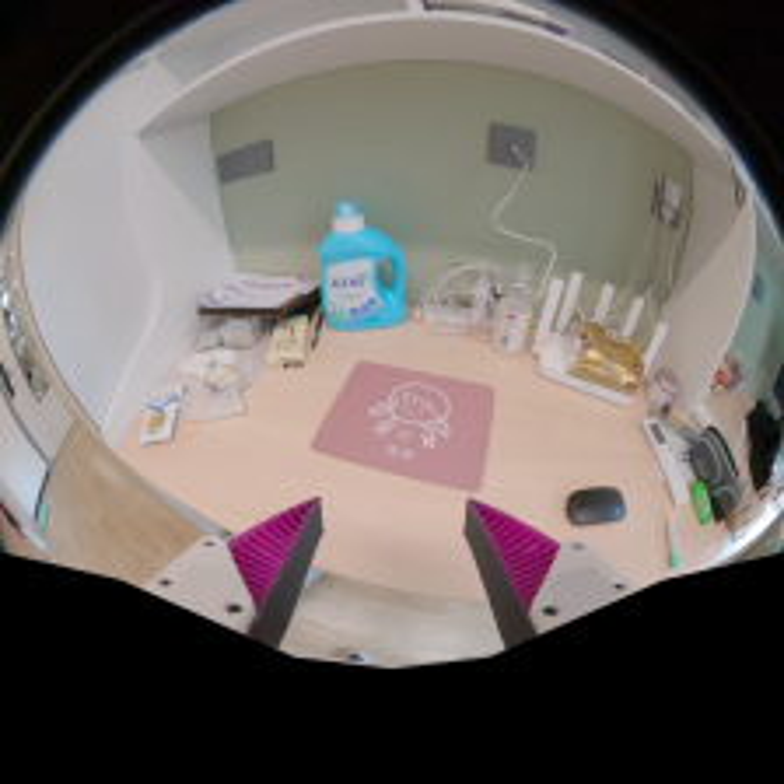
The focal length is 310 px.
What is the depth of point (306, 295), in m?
0.645
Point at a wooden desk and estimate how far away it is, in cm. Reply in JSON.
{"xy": [264, 474], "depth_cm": 42.5}
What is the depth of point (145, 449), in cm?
44.5
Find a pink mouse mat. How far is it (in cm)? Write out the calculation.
Position in the image: (414, 425)
Opposite edges: (330, 409), (487, 440)
Size in pixels = √((487 − 330)² + (440 − 409)²) = 160 px
Physical size ≈ 26.3 cm
Depth = focal length × physical size / size in pixels = 310 × 26.3 / 160 = 51.0 cm
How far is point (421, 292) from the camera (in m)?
0.695
